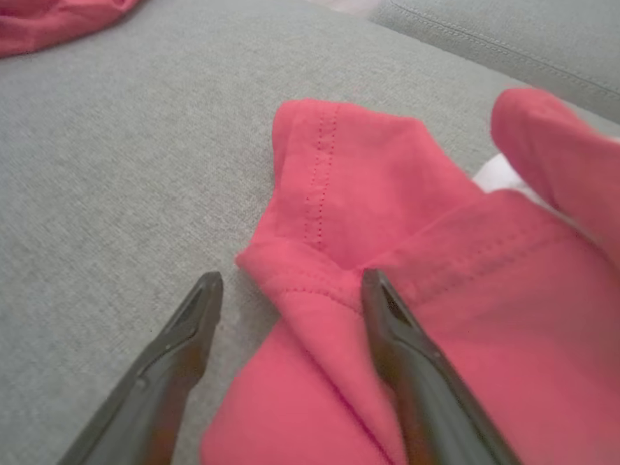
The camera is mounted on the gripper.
**Question:** Report the depth value at pixel (198, 38). Tell me briefly.
**Answer:** Looks like 0.223 m.

**Question:** Report the depth value at pixel (429, 284). Tell me briefly.
**Answer:** Looks like 0.096 m.

**Question:** Report the depth value at pixel (230, 54). Tell me briefly.
**Answer:** Looks like 0.212 m.

**Question:** Report the depth value at pixel (80, 245). Tell me briefly.
**Answer:** Looks like 0.118 m.

**Question:** Report the depth value at pixel (131, 35). Tell me briefly.
**Answer:** Looks like 0.219 m.

**Question:** Report the depth value at pixel (119, 274). Tell me briefly.
**Answer:** Looks like 0.112 m.

**Question:** Quick sanity check: pixel (505, 29) more than 0.77 m out from the camera?
**Answer:** No

